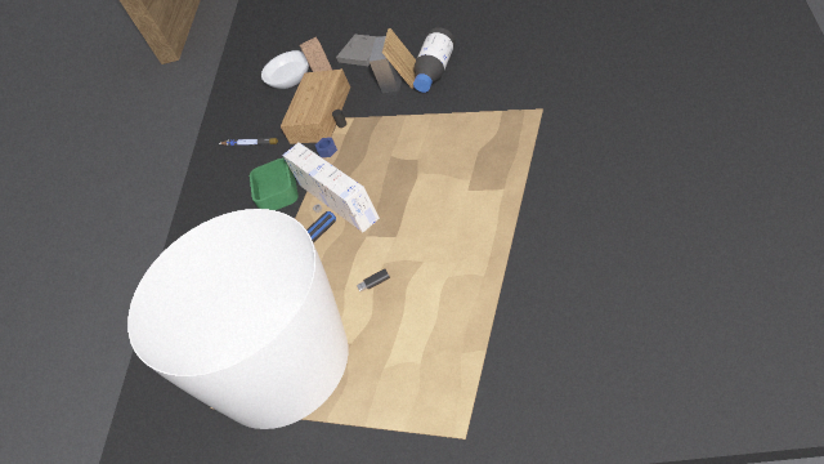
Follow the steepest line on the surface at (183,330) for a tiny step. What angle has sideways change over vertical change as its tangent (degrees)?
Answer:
9 deg
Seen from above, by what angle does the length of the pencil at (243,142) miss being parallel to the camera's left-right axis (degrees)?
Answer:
15 deg
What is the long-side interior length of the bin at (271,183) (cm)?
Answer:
7.9 centimeters
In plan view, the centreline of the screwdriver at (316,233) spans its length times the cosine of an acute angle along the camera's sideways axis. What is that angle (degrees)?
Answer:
45 deg
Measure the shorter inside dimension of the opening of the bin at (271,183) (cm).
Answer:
6.2 centimeters
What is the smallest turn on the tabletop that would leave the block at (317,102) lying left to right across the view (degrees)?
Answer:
77 deg
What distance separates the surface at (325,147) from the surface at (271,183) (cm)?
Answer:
11.3 centimeters
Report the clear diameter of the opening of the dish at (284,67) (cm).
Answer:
9.2 centimeters
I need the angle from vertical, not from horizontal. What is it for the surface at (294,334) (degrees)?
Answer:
5 deg
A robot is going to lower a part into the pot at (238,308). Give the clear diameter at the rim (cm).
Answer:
24.9 centimeters
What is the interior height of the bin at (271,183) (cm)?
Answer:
2.6 centimeters
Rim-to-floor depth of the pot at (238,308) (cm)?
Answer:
17.8 centimeters
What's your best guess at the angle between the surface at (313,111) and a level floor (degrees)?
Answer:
0 deg
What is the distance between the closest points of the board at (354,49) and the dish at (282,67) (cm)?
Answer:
5.5 centimeters
